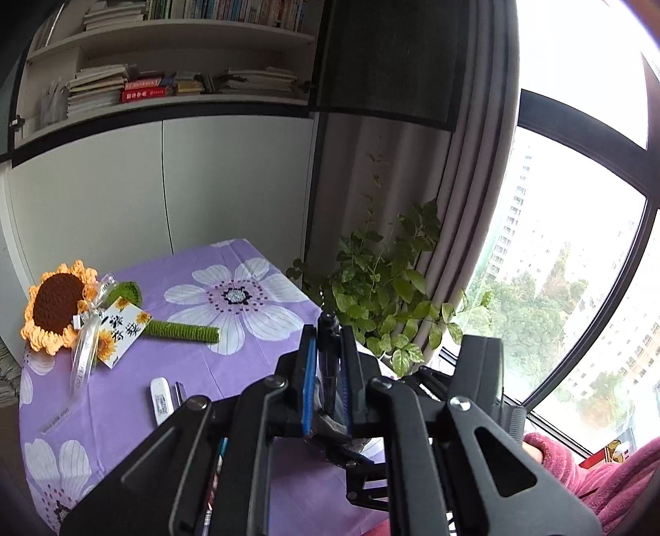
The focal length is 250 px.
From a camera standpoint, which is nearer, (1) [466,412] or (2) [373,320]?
(1) [466,412]

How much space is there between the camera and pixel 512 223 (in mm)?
649

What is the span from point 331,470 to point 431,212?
0.666 metres

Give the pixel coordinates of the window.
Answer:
(577,256)

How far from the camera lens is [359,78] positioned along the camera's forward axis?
61.4cm

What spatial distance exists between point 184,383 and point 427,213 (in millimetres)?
695

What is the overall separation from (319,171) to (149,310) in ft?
2.610

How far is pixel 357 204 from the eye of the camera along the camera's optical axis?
0.860m

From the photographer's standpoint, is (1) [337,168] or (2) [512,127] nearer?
(2) [512,127]

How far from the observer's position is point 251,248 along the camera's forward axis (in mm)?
562

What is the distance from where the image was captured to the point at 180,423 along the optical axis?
0.181 ft

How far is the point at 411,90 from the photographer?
52.8 cm

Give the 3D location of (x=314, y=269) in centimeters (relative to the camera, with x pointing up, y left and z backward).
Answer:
(-0.1, 7.5, -114.5)

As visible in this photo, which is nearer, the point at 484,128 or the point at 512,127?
the point at 512,127

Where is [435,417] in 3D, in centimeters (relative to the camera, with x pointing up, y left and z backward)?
(-4.8, -3.4, -6.7)

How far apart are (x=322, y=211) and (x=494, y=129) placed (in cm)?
70.8

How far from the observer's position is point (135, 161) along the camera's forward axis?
0.471 m

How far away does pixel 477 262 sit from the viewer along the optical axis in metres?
0.621
